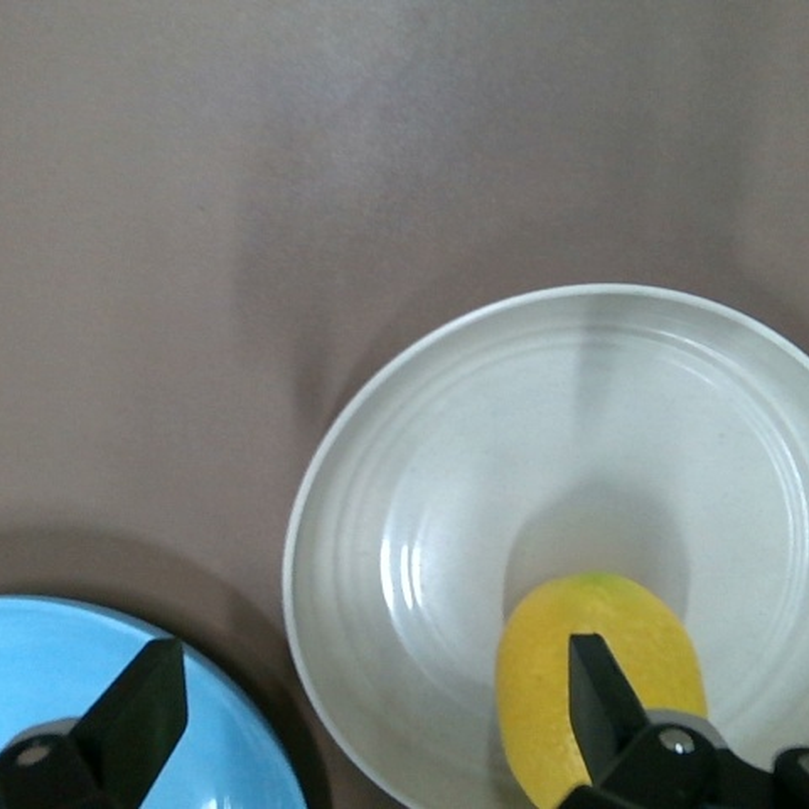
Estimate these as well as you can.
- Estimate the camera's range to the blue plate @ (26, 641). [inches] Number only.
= 8.3
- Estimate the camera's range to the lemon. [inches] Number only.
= 7.1
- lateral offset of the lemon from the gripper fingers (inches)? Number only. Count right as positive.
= +2.9
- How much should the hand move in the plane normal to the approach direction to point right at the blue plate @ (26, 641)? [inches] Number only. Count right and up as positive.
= -4.7, -0.9
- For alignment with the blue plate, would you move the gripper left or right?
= left
